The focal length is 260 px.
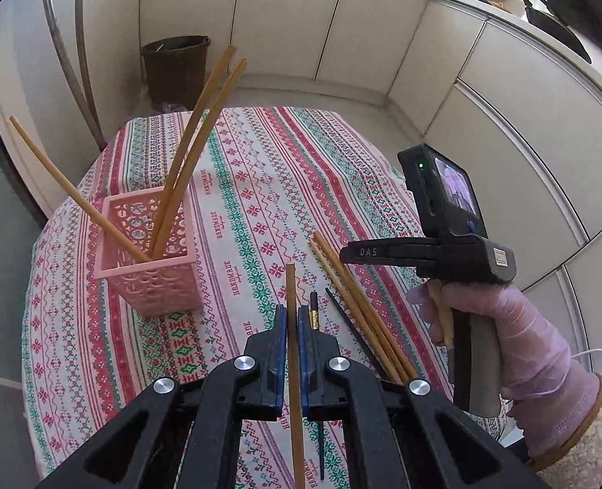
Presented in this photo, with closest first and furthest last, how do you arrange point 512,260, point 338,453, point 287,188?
point 512,260
point 338,453
point 287,188

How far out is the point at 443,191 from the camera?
168mm

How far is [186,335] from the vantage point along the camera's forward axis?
0.222 metres

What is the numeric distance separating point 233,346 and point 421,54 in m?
1.301

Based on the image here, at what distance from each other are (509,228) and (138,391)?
940mm

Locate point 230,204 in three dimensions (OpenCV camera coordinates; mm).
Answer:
(-91, -52, 320)

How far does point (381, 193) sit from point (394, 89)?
1062mm

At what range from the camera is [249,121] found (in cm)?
42.1

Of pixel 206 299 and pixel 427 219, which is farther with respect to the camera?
pixel 206 299

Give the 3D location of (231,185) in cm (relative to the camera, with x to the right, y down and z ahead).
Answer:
(-9.3, -8.0, 33.3)

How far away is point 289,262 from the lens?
292 mm

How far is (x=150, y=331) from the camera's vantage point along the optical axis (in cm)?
21.3

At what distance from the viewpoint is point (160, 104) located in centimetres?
72.8

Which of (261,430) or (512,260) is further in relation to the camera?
(261,430)

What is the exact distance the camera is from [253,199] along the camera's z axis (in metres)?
0.330

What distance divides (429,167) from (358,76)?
1180 millimetres

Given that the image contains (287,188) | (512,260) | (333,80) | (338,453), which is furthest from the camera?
(333,80)

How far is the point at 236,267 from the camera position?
0.905 ft

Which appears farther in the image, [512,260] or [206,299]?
[206,299]

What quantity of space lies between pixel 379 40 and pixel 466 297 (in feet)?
4.082

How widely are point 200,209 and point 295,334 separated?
24.3 centimetres

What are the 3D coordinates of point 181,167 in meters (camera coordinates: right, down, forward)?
(-0.098, -0.064, 0.189)

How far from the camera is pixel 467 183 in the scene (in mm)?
203
